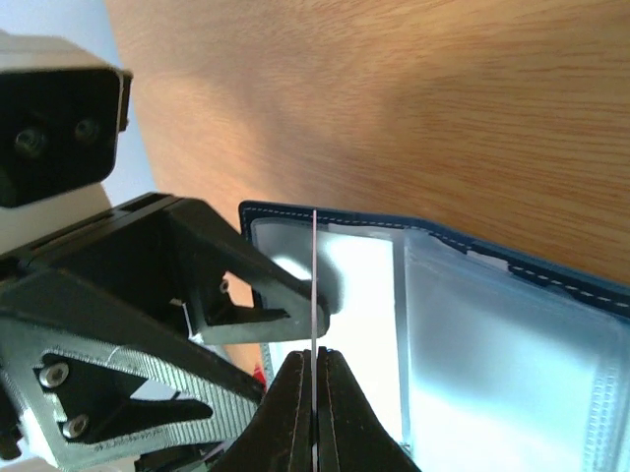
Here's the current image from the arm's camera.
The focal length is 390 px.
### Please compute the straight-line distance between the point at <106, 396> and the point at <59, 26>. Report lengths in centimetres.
61.9

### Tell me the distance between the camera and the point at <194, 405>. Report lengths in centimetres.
11.6

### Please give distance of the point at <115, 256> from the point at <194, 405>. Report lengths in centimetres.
6.1

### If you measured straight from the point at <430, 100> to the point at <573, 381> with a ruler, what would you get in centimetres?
7.7

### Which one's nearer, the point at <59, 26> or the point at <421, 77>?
point at <421, 77>

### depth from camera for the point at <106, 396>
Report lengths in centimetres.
12.8

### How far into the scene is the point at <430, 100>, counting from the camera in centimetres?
10.4

